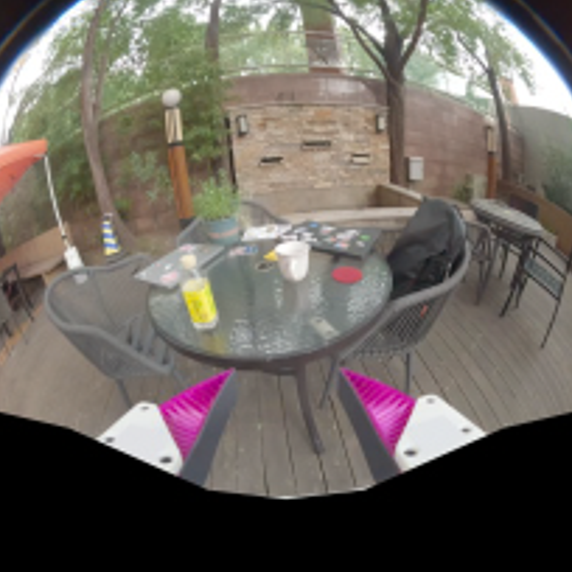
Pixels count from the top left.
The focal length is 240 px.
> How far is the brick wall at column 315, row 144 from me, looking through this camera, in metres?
3.139 metres
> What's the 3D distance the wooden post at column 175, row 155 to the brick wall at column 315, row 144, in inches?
78.7 inches
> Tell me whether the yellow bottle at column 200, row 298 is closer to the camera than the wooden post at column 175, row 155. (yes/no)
yes
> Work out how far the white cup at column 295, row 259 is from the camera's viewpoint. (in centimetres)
66.3 centimetres
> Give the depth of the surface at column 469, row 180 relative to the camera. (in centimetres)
339.7 centimetres
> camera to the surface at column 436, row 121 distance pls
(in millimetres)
2818 millimetres
